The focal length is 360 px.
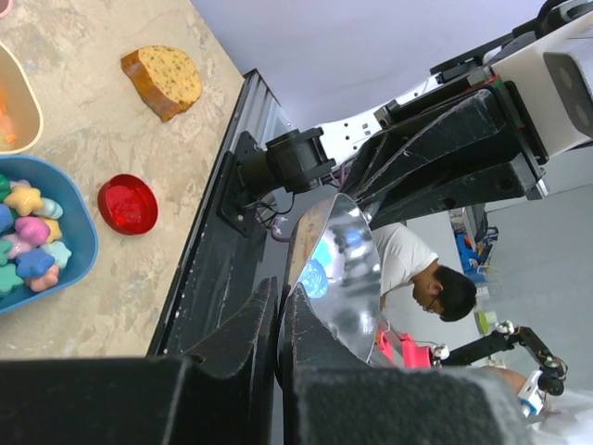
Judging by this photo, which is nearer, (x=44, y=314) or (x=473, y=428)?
(x=473, y=428)

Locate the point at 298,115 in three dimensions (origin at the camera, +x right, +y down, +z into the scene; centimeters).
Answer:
(-0.9, -25.3, 83.2)

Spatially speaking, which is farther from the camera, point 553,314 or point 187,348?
point 553,314

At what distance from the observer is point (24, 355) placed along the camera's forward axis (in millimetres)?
265

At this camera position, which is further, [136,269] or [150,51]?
[150,51]

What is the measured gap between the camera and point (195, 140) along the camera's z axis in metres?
0.518

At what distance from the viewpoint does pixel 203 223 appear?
0.482 meters

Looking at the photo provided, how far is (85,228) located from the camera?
0.967 feet

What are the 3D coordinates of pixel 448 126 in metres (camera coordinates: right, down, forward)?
(0.078, -0.053, 0.192)

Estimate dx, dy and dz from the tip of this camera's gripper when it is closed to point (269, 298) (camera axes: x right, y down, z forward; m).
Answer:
(-0.003, -0.001, -0.030)

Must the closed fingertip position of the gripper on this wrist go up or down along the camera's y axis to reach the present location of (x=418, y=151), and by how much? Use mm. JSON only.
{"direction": "up", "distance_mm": 67}

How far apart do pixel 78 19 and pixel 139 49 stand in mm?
64

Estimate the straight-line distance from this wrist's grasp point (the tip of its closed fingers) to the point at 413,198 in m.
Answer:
0.111

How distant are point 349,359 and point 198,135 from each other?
509mm

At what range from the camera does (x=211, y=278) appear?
46.1cm

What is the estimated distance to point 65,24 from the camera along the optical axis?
376 mm

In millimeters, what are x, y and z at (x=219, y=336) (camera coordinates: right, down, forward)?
(-20, 27, 88)

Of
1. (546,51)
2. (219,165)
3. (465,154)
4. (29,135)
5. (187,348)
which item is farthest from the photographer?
(219,165)

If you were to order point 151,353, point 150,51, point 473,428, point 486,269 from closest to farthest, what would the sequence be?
point 473,428 < point 151,353 < point 150,51 < point 486,269

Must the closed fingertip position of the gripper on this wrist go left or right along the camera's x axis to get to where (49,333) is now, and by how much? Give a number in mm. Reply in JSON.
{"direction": "left", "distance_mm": 193}

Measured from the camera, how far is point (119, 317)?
33.9cm

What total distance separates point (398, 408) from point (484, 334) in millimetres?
2650

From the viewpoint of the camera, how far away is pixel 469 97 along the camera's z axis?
18.1cm

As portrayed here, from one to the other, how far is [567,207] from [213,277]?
2881 millimetres

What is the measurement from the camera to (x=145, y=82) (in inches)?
17.15

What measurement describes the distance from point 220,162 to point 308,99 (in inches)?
13.07

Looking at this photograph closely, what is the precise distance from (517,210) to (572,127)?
9.496ft
